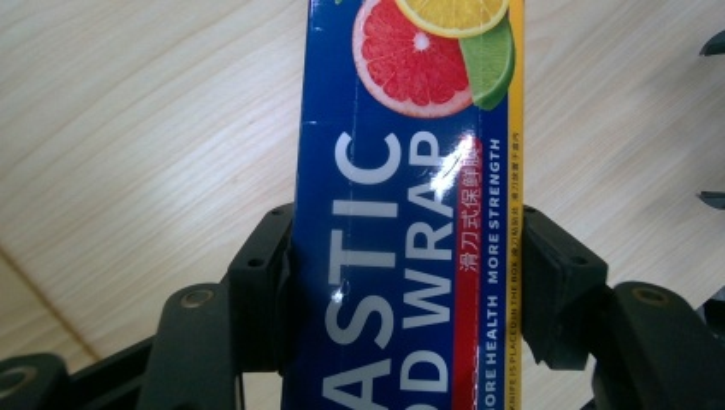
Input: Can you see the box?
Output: yes
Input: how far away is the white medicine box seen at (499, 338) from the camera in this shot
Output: not visible
